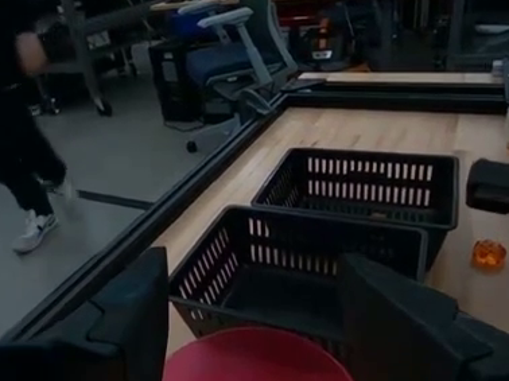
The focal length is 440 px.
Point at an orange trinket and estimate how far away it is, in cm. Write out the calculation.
Location: (489, 252)
Opposite edges: (471, 255), (505, 255)
Span in pixels = 505 - 471 = 34 px
Real span ~ 2.5 cm
Depth = focal length * real span / span in pixels = 440 * 2.5 / 34 = 32.4 cm
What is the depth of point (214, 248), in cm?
33.1
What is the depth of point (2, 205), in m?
2.311
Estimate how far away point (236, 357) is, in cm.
25.5
